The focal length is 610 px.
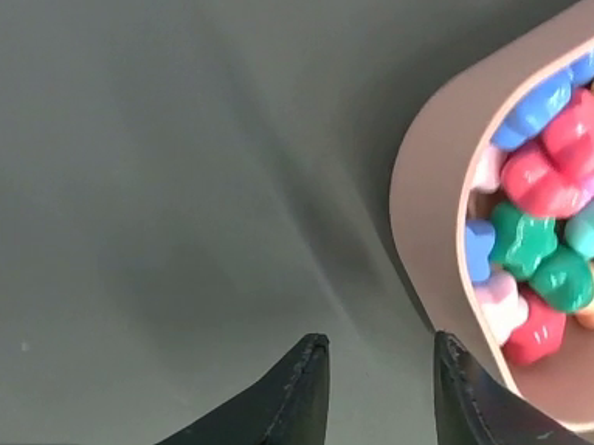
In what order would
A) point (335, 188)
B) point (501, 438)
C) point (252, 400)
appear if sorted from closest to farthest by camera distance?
point (501, 438)
point (252, 400)
point (335, 188)

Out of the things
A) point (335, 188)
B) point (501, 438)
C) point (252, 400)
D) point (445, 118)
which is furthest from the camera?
point (335, 188)

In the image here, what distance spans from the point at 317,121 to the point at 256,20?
0.028m

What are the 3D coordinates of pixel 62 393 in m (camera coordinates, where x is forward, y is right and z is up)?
(0.151, -0.056, -0.041)

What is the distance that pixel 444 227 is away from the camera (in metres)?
0.133

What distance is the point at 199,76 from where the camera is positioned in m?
0.148

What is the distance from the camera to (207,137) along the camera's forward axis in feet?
0.497

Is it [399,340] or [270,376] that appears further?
[399,340]

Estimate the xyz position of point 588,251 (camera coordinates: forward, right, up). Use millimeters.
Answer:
(172, 87, -8)

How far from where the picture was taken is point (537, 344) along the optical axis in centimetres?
17.5

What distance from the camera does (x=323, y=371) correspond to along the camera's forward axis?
0.126m

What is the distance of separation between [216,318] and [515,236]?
0.084 m

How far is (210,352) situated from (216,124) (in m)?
0.059

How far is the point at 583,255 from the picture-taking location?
17.2 centimetres

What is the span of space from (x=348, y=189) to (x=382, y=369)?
0.056 m

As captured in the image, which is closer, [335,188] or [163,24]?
[163,24]

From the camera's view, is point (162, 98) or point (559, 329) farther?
point (559, 329)

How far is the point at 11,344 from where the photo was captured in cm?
14.6

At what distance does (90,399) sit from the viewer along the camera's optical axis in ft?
0.504

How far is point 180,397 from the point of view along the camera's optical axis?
16.1 centimetres

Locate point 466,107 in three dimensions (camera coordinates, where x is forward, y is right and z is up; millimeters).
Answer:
(137, 39, 26)

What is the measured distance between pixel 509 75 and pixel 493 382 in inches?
2.83
